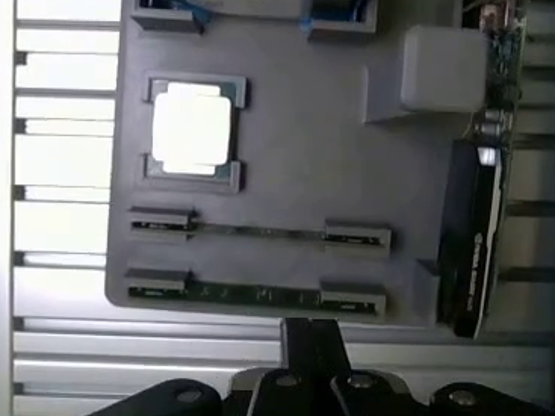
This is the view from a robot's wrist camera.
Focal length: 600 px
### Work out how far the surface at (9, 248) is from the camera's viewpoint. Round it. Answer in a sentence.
Looking through the camera, the surface at (9, 248) is about 35 cm away.

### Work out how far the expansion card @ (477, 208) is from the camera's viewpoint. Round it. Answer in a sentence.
Looking through the camera, the expansion card @ (477, 208) is about 27 cm away.

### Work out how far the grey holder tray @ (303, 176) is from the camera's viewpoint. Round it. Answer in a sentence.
Looking through the camera, the grey holder tray @ (303, 176) is about 34 cm away.

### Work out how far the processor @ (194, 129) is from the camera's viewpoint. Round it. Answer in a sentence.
Looking through the camera, the processor @ (194, 129) is about 32 cm away.

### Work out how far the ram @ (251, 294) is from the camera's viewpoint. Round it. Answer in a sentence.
Looking through the camera, the ram @ (251, 294) is about 35 cm away.

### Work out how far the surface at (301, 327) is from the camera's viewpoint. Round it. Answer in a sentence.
Looking through the camera, the surface at (301, 327) is about 15 cm away.

